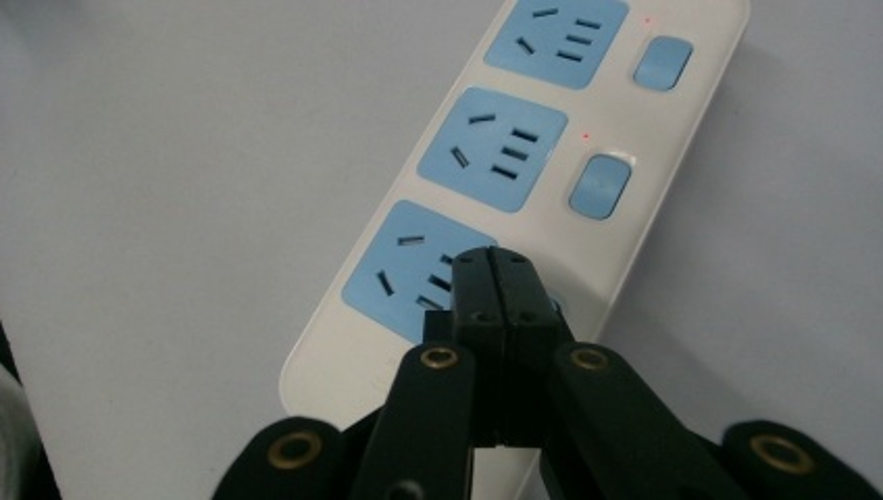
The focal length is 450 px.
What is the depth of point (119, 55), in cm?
24.2
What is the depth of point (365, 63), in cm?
19.2
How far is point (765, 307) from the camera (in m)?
0.13
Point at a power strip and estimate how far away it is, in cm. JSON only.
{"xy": [544, 161], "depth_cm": 12.3}
